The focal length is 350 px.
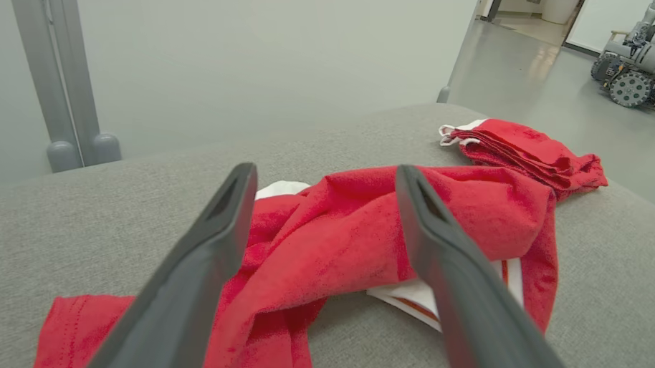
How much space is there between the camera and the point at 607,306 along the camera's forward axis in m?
0.294

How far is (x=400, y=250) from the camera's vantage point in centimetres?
20.2

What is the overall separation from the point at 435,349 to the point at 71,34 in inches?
23.41

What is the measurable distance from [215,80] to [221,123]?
0.094m

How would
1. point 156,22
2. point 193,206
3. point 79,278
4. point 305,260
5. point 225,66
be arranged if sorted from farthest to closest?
point 225,66
point 156,22
point 193,206
point 79,278
point 305,260

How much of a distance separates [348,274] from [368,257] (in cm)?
1.5

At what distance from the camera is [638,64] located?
2.123 metres

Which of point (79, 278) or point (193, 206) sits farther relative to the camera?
point (193, 206)

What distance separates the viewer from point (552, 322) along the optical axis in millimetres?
269

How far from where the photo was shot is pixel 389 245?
0.643ft

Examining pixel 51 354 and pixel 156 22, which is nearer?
pixel 51 354

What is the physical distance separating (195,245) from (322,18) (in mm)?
716

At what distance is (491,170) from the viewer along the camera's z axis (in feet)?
0.726

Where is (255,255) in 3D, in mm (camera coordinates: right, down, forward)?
(-42, 41, 204)

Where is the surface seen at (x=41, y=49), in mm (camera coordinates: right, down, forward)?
(-407, -192, 459)

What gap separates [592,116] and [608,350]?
228.8 centimetres

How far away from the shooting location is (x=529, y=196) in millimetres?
196

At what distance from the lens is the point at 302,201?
0.734 ft

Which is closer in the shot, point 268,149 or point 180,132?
point 268,149

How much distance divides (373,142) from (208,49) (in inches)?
14.24

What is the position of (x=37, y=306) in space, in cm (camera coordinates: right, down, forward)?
(-17.1, 7.3, 20.0)

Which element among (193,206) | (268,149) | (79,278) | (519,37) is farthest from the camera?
(519,37)

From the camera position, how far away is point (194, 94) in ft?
2.074
